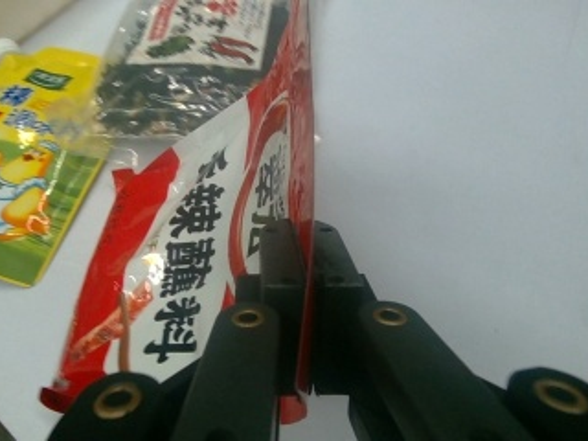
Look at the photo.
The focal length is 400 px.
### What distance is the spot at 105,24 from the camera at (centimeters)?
about 36 cm

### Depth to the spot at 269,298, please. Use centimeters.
about 8 cm

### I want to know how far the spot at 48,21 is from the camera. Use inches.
about 14 in

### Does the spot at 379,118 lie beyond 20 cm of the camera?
yes

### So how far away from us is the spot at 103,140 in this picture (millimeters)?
about 272 mm

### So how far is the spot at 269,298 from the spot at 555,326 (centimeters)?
about 20 cm

